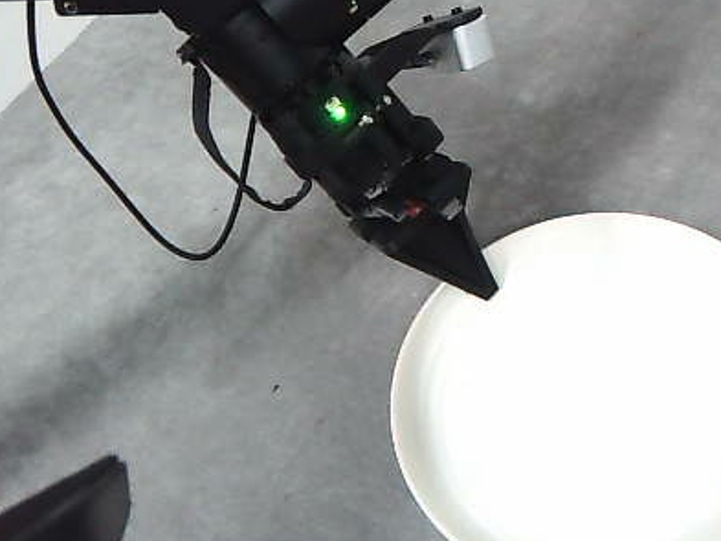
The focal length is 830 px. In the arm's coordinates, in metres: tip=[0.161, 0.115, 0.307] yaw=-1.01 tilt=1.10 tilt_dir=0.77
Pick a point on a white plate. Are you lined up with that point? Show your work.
White plate: pixel (576, 413)
Going straight down, the gripper lands: below the picture
Error right in the picture ≈ -0.022 m
Error up in the picture ≈ 0.166 m
Picture right, in the arm's axes = (cos(yaw), sin(yaw)) = (cos(-1.01), sin(-1.01)) = (0.532, -0.847)
Picture up, in the arm's axes = (-sin(yaw), cos(yaw)) = (0.847, 0.532)
Move = error right * picture right + error up * picture up = -0.022 * (0.532, -0.847) + 0.166 * (0.847, 0.532) = (0.129, 0.107) m
Target = tip + move = (0.161, 0.115) + (0.129, 0.107) = (0.290, 0.222) m
Length of the move = sqrt(0.129^2 + 0.107^2) = 0.168 m
Lined up (within 0.02 m)? 0.168 >= 0.02, so no
